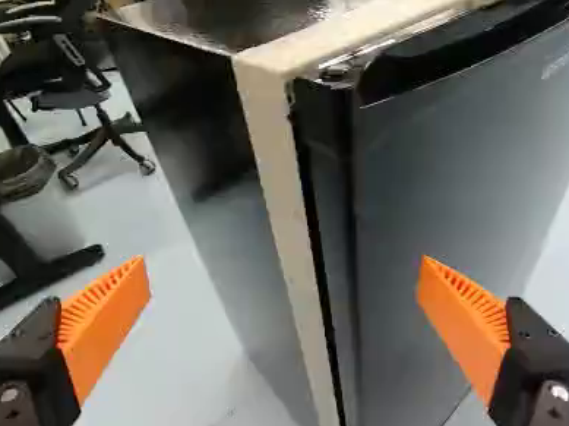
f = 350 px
the dark door at (461, 158) depth value (inches): 9.2
dist pixel (237, 273) to the dark door at (461, 158) (inches): 13.0
the pale strip at (281, 174) depth value (inches): 8.7
nearer the camera, pixel (13, 406) or pixel (237, 273): pixel (13, 406)
sensor-to-pixel (302, 366) distance (inches): 18.4
pixel (302, 366) ↔ the pale strip at (281, 174) distance (inches): 13.1
depth to pixel (481, 131) (inches): 9.2
pixel (541, 110) camera depth (inches): 11.4
